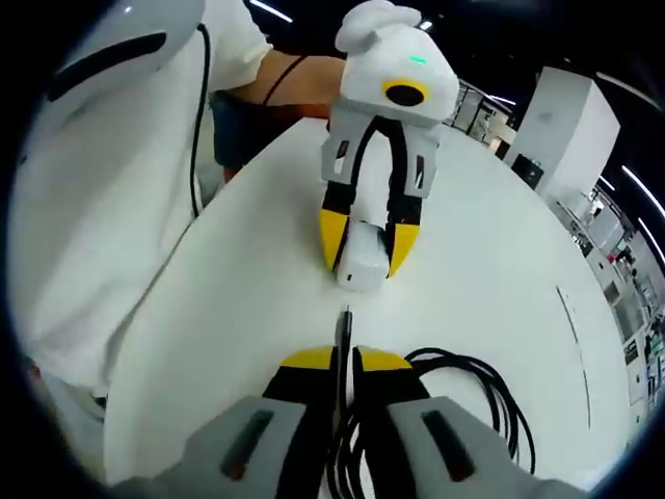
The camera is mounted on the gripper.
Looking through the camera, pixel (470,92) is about 388 cm away.
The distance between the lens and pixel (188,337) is 12 cm.
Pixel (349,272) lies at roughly 16 cm from the camera.
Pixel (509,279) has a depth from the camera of 24 cm.
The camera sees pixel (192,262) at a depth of 16 cm.
